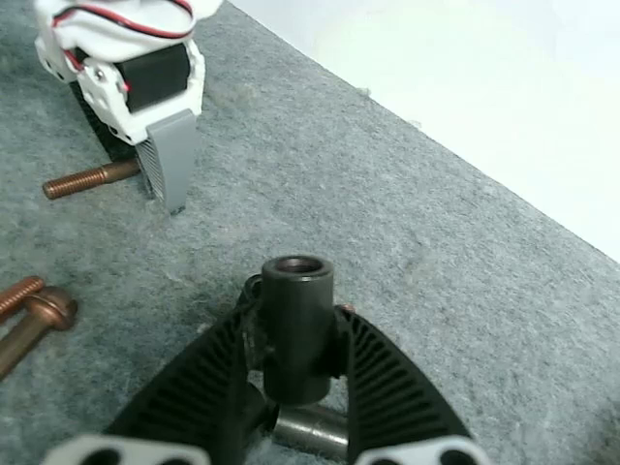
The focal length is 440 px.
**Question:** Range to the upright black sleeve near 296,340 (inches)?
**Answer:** 4.4

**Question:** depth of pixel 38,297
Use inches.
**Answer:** 6.6

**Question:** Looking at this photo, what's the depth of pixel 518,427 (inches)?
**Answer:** 8.7

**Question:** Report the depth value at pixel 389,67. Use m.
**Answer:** 0.437

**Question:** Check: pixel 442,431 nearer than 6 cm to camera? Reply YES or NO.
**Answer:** NO

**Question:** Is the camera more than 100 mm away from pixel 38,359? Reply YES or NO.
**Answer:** YES

